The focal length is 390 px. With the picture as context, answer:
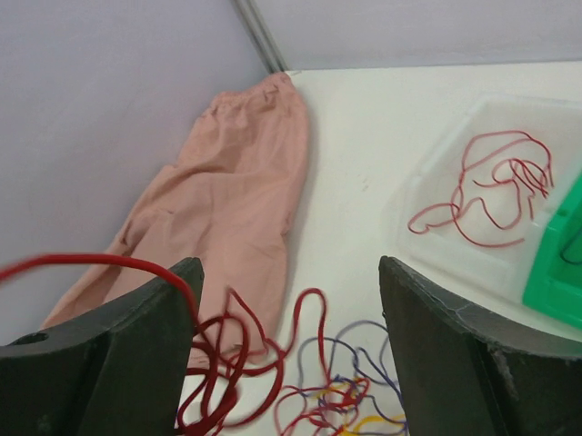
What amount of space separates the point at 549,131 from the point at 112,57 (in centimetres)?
59.3

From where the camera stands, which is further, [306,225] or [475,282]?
[306,225]

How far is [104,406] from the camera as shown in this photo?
0.073 meters

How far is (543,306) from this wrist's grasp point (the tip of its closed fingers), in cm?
24.6

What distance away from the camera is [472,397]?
0.071 metres

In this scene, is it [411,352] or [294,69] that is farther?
[294,69]

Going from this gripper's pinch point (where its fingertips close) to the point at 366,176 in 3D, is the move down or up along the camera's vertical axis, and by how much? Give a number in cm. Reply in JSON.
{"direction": "up", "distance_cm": 7.1}

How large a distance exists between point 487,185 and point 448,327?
1.246 feet

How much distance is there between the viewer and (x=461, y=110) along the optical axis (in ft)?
1.691

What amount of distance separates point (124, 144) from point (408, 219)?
19.21 inches

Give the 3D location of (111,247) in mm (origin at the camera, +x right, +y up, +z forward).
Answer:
(-265, -44, 579)

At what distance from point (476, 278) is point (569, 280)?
0.227ft

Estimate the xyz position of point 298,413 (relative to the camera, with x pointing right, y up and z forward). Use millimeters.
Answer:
(7, -178, 354)

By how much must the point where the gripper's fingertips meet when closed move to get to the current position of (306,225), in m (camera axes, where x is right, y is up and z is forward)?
(0.020, 0.007, 0.353)

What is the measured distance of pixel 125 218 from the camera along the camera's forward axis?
670mm

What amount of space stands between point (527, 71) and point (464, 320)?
0.546 m

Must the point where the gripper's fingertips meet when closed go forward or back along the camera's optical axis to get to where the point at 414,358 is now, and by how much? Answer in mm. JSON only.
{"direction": "back", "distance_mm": 43}

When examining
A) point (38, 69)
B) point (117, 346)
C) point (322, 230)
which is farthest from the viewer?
point (38, 69)

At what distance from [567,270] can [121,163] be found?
617mm

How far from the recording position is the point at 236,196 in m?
0.577

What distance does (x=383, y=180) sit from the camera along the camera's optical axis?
496mm

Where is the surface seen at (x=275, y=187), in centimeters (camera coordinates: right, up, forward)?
(-2.2, 4.2, 54.7)

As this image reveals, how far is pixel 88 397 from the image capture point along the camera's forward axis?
6.7 cm

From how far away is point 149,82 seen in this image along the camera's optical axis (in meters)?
0.652

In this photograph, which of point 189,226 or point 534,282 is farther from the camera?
point 189,226

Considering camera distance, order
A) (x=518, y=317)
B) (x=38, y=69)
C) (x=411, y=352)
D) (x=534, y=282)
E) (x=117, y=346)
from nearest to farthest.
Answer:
(x=117, y=346) → (x=411, y=352) → (x=534, y=282) → (x=518, y=317) → (x=38, y=69)

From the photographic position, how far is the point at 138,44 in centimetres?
62.6
